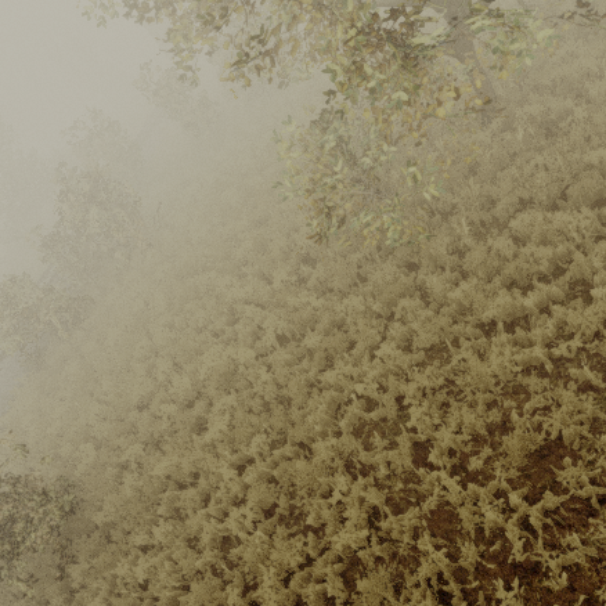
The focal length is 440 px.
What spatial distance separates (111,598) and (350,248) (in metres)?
8.32

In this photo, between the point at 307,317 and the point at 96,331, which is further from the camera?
the point at 96,331

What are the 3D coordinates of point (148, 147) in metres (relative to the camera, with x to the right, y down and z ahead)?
(-9.84, -9.83, 28.03)

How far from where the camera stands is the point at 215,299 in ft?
37.2

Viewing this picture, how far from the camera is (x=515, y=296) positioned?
7037mm

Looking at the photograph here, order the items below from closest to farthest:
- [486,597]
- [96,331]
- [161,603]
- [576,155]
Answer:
[486,597]
[161,603]
[576,155]
[96,331]

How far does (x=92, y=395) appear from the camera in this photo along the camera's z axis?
42.4 ft

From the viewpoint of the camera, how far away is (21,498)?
775cm

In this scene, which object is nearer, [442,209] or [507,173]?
[507,173]

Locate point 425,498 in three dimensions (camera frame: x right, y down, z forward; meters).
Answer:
(1.62, 2.62, 5.90)

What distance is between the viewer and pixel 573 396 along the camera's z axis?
18.0ft

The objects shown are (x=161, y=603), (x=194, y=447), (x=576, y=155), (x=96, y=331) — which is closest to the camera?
(x=161, y=603)

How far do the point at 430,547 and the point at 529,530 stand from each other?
45.2 inches

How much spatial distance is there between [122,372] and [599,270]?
11.5m

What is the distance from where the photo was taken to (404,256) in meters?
9.03

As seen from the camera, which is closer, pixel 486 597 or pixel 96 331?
pixel 486 597

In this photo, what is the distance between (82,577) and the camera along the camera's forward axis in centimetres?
774

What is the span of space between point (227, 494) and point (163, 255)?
402 inches

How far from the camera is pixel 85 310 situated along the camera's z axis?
15.8 m

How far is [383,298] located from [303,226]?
3.67m

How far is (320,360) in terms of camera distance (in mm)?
8394

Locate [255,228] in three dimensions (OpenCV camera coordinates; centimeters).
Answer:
(-150, -227, 1368)
